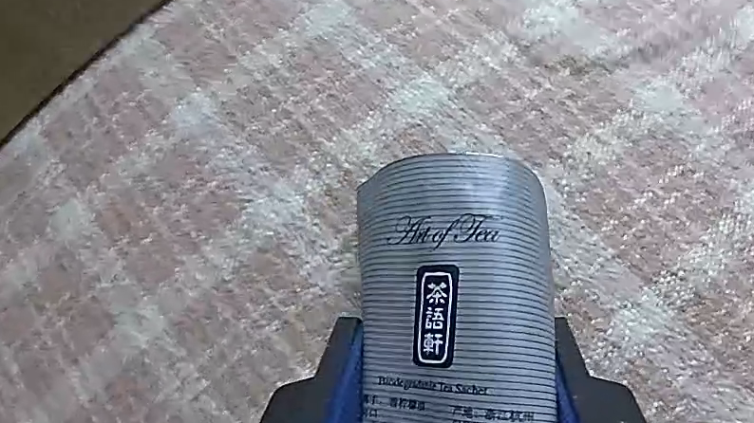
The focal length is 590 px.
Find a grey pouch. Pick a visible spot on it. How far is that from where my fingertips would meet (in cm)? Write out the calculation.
Where the fingertips would meet: pixel (452, 331), depth ≈ 13.1 cm
Grey pouch: pixel (461, 370), depth ≈ 9.6 cm
Forward = object depth - fingertip depth = 9.6 - 13.1 = -3.5 cm
Right of the fingertips ≈ 0.1 cm
Down from the fingertips ≈ -0.2 cm
Total distance = √(forward² + right² + down²) = √((-3.5)² + 0.1² + (-0.2)²) = 3.5 cm
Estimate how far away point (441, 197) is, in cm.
11.0
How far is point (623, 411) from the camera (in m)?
0.09
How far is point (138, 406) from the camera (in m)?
0.13
